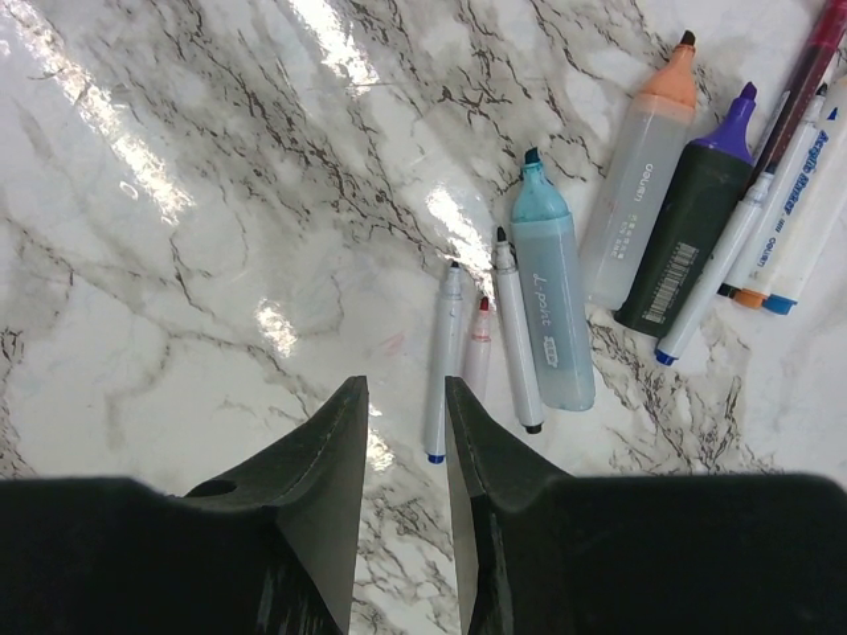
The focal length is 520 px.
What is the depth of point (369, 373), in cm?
21.4
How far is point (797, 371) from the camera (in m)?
0.238
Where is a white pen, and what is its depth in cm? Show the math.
Position in the image: (516, 331)
Endpoints: (497, 237), (533, 432)
Span in pixels = √((533 - 497)² + (432 - 237)²) = 198 px
Physical span ≈ 8.3 cm
Distance = focal length × physical span / span in pixels = 520 × 8.3 / 198 = 21.8 cm
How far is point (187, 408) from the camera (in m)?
0.209
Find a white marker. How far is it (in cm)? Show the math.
Position in the image: (743, 221)
Endpoints: (662, 363), (770, 172)
Span in pixels = √((770 - 662)² + (363 - 172)²) = 219 px
Physical span ≈ 8.3 cm
Distance = focal length × physical span / span in pixels = 520 × 8.3 / 219 = 19.7 cm
